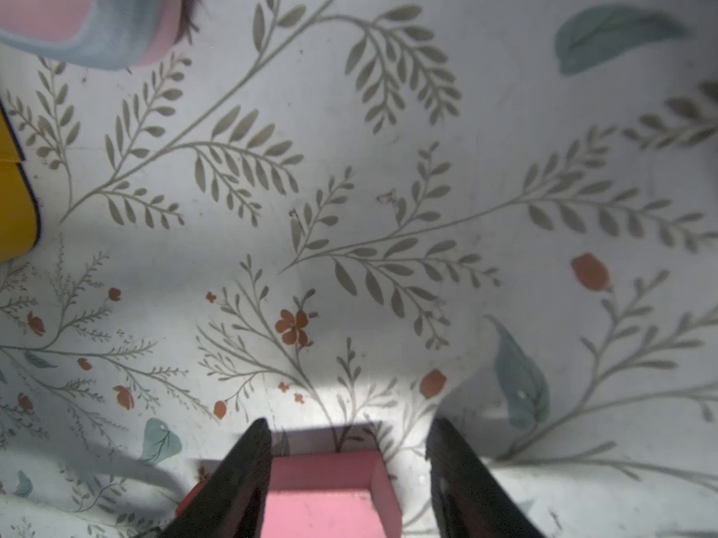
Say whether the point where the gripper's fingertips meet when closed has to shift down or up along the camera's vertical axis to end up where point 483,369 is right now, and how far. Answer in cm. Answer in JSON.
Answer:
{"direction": "up", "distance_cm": 2.2}

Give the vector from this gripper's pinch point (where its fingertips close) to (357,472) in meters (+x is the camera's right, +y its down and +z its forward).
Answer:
(0.000, 0.012, 0.002)

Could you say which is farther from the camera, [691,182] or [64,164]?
[64,164]

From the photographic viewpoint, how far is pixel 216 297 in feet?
0.354

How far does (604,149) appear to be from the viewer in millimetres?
68

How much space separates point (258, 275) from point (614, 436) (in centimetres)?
11.1

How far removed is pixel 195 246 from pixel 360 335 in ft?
0.211

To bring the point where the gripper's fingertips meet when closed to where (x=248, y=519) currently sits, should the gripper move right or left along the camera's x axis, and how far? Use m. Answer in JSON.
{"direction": "left", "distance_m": 0.029}

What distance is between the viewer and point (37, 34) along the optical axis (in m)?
0.066

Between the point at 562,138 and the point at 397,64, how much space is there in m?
0.043

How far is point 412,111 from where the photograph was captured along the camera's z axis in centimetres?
7.7

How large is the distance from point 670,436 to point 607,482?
0.020 m

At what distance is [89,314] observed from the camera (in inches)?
5.05

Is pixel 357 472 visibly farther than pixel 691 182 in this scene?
Yes

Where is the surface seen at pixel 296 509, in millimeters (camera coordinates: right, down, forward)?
(-20, 72, 98)

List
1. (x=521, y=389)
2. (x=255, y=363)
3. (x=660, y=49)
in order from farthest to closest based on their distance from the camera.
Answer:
(x=255, y=363)
(x=521, y=389)
(x=660, y=49)

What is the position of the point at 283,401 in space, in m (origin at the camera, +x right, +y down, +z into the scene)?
(-0.028, 0.045, 0.111)

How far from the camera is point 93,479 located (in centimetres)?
15.8

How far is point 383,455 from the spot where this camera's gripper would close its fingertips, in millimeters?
16

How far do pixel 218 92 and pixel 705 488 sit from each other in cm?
16.7

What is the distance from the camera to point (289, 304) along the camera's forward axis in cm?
10.1

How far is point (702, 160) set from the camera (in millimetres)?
65

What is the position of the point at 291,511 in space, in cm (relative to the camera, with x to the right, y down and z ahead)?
(-2.2, 7.4, 9.9)

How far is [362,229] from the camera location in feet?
0.288

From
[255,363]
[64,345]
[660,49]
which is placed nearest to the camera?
[660,49]

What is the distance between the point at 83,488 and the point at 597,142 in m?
0.263

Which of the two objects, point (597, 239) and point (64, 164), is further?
point (64, 164)
